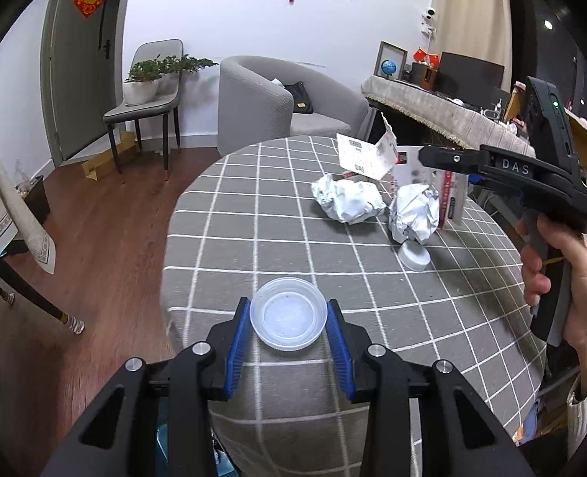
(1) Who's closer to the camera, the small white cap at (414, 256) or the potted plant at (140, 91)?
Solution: The small white cap.
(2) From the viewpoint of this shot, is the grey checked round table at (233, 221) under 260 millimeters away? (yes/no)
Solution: Yes.
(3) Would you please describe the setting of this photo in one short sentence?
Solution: It is an indoor room with a brown floor, white walls and some seating.
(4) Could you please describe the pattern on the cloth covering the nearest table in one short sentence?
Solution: The grey cloth has a grid of pale lines forming checks.
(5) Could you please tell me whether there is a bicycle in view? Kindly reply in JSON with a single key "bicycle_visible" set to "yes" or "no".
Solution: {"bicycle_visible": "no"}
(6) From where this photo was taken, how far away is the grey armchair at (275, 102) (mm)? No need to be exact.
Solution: Approx. 751 millimeters.
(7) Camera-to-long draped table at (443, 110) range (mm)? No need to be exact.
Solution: Approx. 832 millimeters.
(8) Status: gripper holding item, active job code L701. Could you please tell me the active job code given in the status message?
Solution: The job code is L701.
